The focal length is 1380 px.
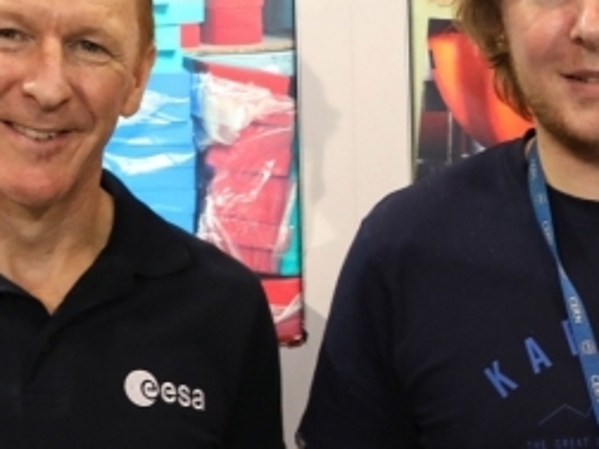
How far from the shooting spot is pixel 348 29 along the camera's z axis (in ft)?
6.21

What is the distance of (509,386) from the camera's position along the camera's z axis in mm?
1483

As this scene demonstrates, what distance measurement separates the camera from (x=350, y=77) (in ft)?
6.20

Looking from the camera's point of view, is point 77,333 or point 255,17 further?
point 255,17

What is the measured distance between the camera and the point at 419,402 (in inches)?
60.2

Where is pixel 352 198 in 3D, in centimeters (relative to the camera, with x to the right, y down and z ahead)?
(7, -4, 190)

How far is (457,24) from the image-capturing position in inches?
71.7

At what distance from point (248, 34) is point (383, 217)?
15.8 inches

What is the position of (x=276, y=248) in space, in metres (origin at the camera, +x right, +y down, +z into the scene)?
(-0.03, 0.03, 1.90)

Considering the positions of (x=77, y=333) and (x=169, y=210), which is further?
(x=169, y=210)

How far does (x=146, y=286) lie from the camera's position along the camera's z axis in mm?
1618

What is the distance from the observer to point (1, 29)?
1.52 metres

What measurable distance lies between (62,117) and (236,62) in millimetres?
428

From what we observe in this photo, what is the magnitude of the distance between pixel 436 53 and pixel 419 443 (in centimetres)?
58

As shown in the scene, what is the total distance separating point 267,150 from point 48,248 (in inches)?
16.0

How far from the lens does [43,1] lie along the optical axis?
151 centimetres

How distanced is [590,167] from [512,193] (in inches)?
3.8

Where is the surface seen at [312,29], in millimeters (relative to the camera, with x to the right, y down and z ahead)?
(19, -266, 1893)

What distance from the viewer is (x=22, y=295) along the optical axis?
156 centimetres

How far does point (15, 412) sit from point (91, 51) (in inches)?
15.8

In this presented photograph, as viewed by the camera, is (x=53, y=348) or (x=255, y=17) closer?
(x=53, y=348)
